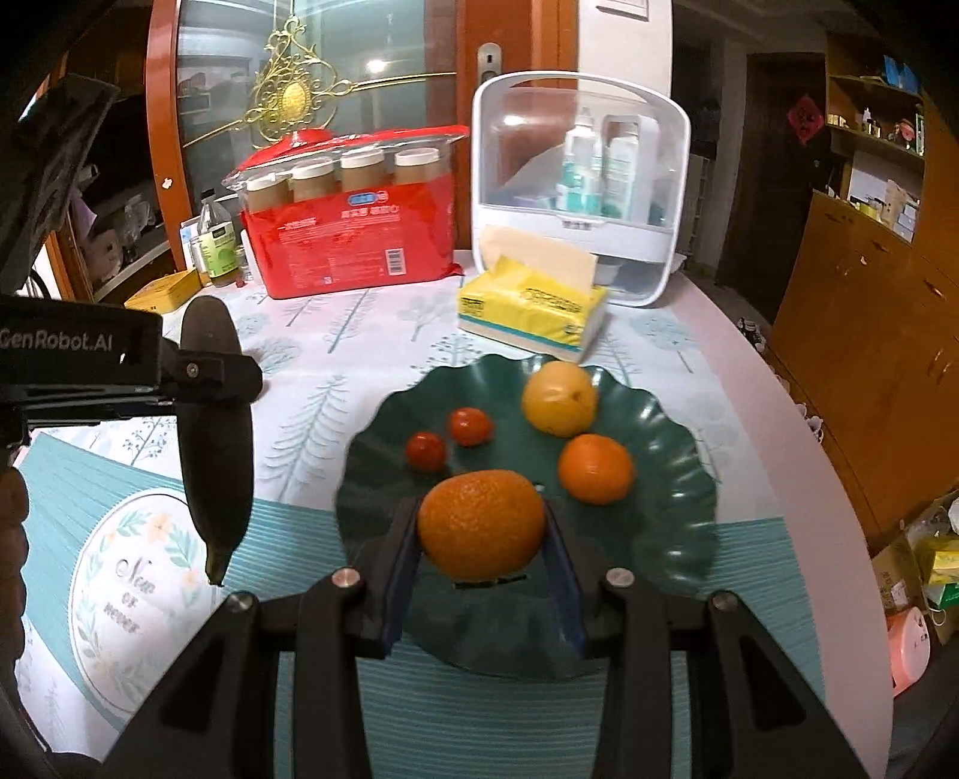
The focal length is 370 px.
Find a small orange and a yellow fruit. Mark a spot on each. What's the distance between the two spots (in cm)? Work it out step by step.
Small orange: at (595, 468), depth ≈ 20.4 cm
Yellow fruit: at (559, 399), depth ≈ 24.3 cm
Offset in the image plane ≈ 4.3 cm
Depth offset = 24.3 − 20.4 = 3.9 cm
Straight-line distance = √(offset in the image plane² + depth offset²) = √(4.3² + 3.9²) = 5.8 cm
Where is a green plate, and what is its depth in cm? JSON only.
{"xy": [660, 540], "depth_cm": 19.6}
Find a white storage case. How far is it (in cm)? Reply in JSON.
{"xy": [579, 186], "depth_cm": 35.7}
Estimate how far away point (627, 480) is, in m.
0.202
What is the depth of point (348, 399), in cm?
30.9
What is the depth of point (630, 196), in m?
0.352
